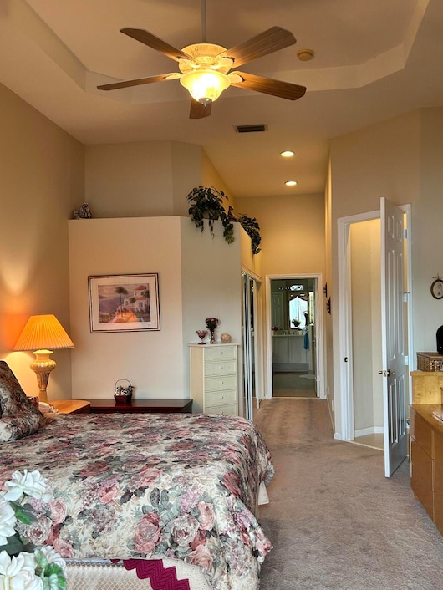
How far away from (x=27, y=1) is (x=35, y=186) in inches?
60.4

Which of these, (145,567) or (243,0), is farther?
(243,0)

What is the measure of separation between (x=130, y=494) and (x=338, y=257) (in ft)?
13.4

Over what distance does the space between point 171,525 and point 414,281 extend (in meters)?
3.51

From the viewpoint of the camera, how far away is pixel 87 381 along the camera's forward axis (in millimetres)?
5256

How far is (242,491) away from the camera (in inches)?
90.2

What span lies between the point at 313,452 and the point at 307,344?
24.0 feet

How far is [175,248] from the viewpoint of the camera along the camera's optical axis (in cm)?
522

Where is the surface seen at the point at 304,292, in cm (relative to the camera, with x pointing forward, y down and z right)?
(1245, -7, 203)

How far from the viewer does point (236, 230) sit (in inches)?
217

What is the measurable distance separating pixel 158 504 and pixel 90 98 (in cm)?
357

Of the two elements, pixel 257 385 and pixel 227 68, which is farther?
pixel 257 385

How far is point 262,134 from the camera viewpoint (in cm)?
548

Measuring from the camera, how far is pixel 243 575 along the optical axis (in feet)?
6.41

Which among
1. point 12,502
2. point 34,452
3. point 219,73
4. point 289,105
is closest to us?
point 12,502

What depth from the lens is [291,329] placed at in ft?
41.1

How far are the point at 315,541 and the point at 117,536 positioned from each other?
151cm

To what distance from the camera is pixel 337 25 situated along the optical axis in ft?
12.1

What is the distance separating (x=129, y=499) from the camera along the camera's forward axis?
204 cm

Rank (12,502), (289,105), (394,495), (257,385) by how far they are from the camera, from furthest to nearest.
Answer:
1. (257,385)
2. (289,105)
3. (394,495)
4. (12,502)

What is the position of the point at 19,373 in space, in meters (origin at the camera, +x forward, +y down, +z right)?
(4.10, 0.64, -1.63)

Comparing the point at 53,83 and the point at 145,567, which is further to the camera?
the point at 53,83

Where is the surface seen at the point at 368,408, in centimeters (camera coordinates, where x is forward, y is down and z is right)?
(574, 129, 167)
